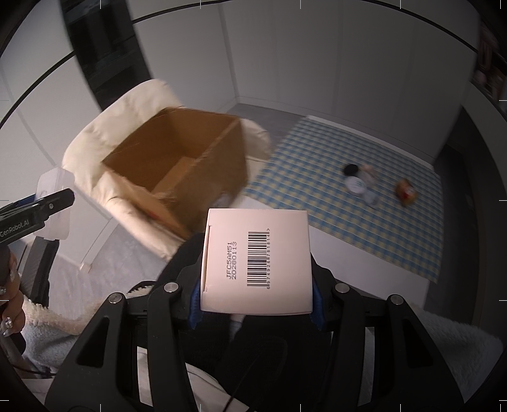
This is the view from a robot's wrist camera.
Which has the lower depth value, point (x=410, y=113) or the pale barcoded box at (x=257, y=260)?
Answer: the pale barcoded box at (x=257, y=260)
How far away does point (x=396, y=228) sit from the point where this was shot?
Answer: 40.2 cm
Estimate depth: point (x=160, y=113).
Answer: 51.8 cm
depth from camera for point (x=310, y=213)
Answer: 46.2 cm
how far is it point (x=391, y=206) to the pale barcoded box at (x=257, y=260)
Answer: 51.4 cm
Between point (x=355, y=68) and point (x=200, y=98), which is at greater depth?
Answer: point (x=200, y=98)
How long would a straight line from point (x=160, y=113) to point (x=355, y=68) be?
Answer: 116.5 cm
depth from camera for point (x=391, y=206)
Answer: 43.8 cm
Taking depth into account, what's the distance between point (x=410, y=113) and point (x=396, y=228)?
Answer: 106.4 cm
